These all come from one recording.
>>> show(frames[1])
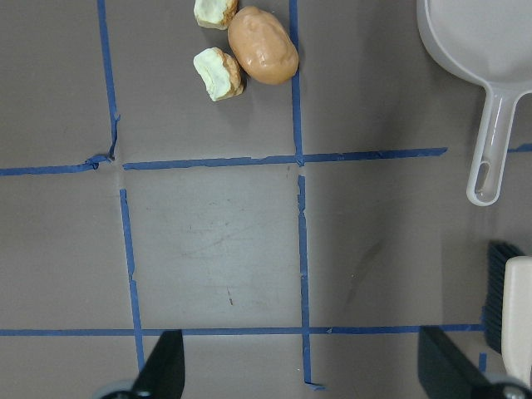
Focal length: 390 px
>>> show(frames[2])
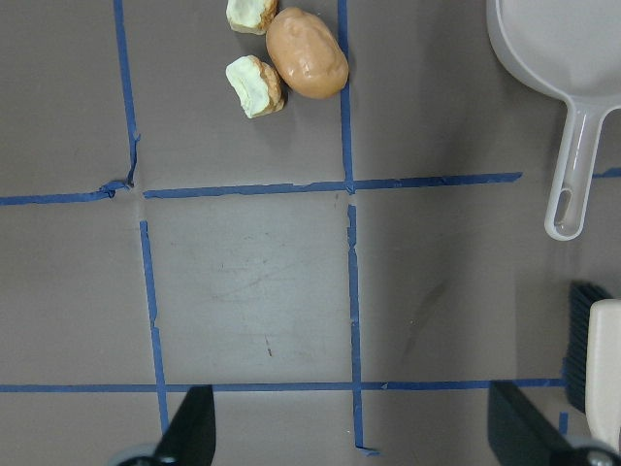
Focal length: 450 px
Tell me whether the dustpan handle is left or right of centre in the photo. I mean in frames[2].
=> Right
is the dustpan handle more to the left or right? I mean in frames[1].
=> Right
